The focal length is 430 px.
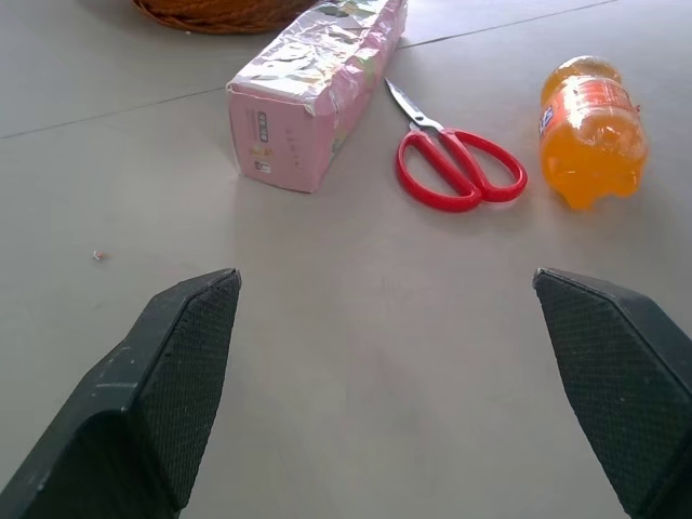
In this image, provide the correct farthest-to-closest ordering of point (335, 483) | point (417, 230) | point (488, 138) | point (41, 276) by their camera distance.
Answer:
point (488, 138) → point (417, 230) → point (41, 276) → point (335, 483)

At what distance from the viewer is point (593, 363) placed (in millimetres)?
78

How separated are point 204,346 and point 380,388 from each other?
0.362ft

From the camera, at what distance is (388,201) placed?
0.25 metres

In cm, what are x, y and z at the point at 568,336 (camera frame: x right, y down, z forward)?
(4.6, 1.6, 8.7)

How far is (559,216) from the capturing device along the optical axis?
0.858 feet

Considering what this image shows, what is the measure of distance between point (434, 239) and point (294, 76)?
11.7 centimetres

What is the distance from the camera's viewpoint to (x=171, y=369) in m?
0.06

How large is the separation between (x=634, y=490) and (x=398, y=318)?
0.445ft

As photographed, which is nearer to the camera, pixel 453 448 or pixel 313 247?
pixel 453 448

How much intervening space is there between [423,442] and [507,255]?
119mm

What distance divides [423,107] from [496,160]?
77 mm

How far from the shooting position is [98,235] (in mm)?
215

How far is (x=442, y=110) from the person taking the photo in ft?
1.07

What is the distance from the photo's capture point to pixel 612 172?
0.786 ft

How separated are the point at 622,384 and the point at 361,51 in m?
0.26

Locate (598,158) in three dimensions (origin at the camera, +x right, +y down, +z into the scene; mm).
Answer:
(142, -58, 238)

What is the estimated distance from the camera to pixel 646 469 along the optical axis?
64 mm

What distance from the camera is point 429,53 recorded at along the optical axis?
1.292 ft

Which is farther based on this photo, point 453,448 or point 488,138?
point 488,138

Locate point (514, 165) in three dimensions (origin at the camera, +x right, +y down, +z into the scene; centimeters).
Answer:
(10.9, -6.2, 27.7)

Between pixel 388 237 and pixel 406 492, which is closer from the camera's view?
pixel 406 492

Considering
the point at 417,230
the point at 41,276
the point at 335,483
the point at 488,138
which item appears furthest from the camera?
the point at 488,138
